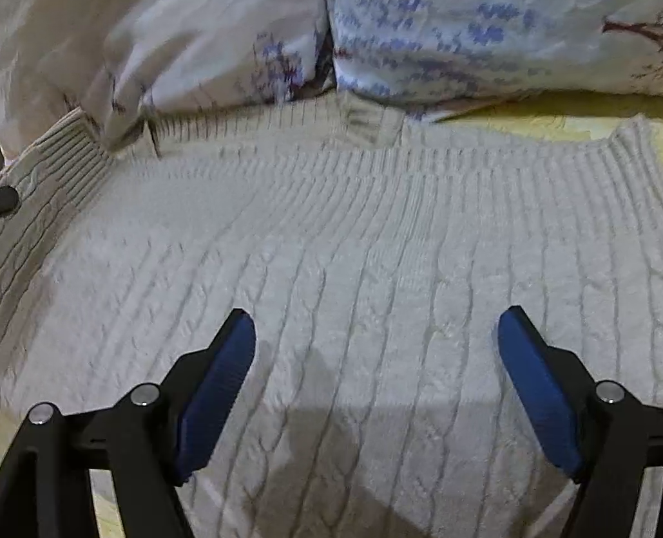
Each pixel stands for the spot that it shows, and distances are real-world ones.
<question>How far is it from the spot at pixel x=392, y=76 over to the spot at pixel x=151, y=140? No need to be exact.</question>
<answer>~20 cm</answer>
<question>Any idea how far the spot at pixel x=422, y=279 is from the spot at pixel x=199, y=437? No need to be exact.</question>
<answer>~10 cm</answer>
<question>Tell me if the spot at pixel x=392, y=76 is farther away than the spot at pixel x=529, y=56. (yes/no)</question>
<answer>Yes</answer>
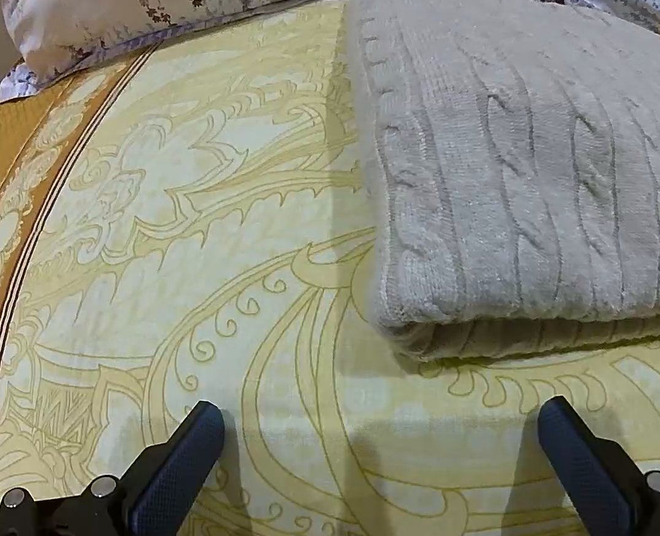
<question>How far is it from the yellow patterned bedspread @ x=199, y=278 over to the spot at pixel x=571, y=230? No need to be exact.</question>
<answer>~12 cm</answer>
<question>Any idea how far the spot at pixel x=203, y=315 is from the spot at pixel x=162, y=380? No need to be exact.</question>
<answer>~3 cm</answer>
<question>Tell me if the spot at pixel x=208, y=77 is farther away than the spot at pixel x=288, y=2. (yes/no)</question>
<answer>No</answer>
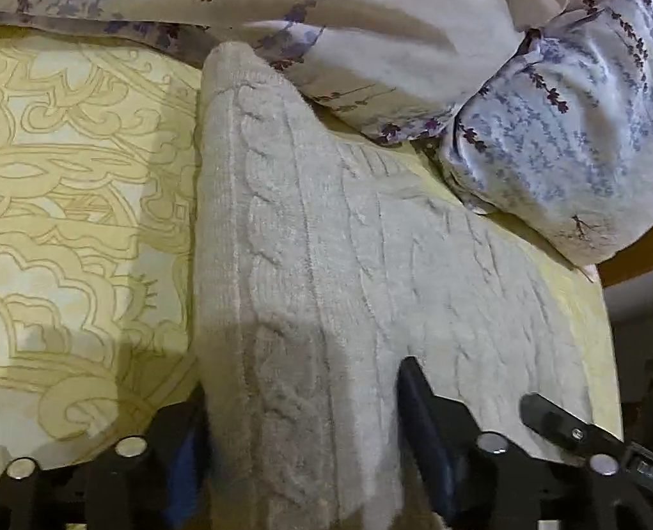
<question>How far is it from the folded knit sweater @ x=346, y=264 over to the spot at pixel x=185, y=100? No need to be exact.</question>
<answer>~10 cm</answer>
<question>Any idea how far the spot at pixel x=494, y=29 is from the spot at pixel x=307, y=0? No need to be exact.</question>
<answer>~11 cm</answer>
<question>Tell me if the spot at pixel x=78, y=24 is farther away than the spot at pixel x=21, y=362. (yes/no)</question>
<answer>Yes</answer>
